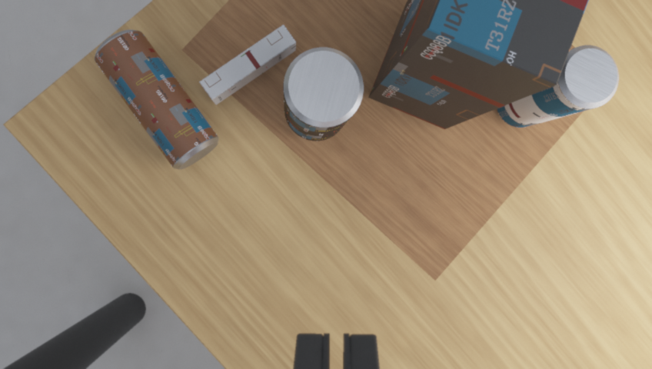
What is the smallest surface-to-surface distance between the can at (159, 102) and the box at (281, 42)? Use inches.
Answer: 0.6 inches
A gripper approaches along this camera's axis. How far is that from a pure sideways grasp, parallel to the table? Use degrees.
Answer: 86 deg
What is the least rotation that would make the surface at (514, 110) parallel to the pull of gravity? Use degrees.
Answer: 0 deg
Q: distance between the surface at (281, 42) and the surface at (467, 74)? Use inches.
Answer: 8.3 inches
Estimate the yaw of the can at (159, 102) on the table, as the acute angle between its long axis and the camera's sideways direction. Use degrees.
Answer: 54 deg
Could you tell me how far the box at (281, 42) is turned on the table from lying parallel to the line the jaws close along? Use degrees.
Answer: 36 deg
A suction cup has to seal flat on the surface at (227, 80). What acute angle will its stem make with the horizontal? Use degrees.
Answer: 90 deg
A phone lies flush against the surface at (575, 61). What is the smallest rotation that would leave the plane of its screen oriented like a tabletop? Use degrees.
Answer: 0 deg
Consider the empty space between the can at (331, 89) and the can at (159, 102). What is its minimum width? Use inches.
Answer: 2.7 inches
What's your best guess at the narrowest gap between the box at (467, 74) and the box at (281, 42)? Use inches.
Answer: 3.5 inches
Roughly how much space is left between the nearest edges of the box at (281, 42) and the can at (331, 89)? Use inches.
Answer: 1.2 inches
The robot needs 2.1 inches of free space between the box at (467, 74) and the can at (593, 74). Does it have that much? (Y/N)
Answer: N
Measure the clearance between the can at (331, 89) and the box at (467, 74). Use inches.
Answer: 1.0 inches
